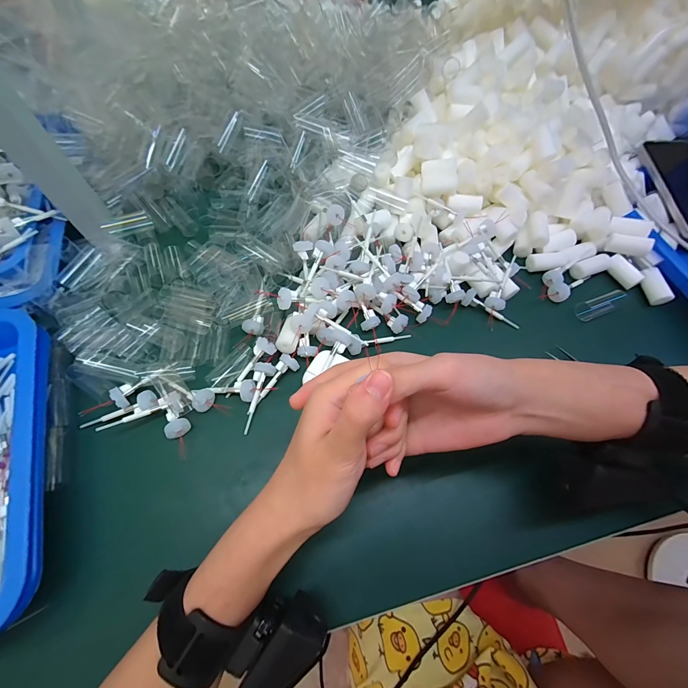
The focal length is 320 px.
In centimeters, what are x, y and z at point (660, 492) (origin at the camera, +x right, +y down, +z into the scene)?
(24.0, 11.2, 23.6)

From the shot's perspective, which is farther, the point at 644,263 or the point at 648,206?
the point at 648,206

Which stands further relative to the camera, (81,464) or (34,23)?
(34,23)

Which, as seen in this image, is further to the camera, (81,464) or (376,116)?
(376,116)

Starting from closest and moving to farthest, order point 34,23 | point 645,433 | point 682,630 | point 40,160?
point 645,433
point 682,630
point 40,160
point 34,23

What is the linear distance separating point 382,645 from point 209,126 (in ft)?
2.201

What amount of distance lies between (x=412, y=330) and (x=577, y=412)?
0.563 ft

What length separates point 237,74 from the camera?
1.419 ft

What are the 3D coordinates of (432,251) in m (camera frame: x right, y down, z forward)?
(0.099, -0.103, 0.359)

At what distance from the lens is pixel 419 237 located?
381 mm

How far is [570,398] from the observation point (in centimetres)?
20.2

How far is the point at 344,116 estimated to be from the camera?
45.6cm

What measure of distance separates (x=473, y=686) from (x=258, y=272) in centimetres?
50.8

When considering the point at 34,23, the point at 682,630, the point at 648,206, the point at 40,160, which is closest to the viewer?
the point at 682,630

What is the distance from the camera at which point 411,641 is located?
14.38 inches

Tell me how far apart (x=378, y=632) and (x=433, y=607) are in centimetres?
7.4

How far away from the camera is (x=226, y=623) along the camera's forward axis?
176 mm

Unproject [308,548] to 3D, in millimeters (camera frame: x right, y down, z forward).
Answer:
(-27, 162, 249)

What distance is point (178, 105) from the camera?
0.413 m

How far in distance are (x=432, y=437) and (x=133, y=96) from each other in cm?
52.0

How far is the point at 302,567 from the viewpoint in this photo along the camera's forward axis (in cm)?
24.1

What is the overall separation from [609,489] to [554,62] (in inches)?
21.21

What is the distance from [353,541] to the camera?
0.263 metres
